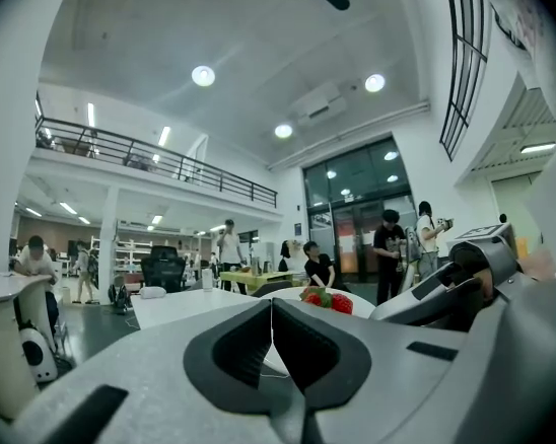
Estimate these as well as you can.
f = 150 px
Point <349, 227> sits 501 centimeters from the camera.
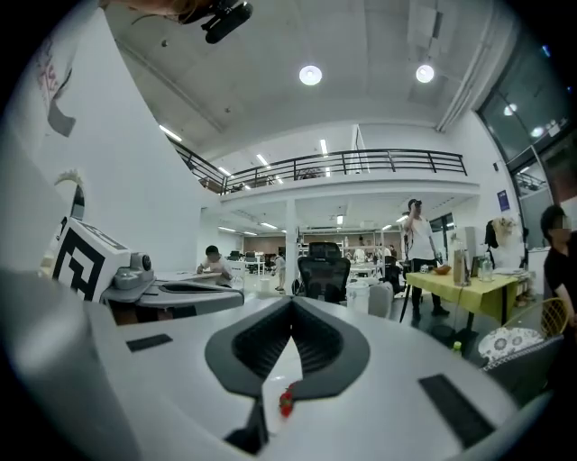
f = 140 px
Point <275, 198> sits 363 centimeters from the camera.
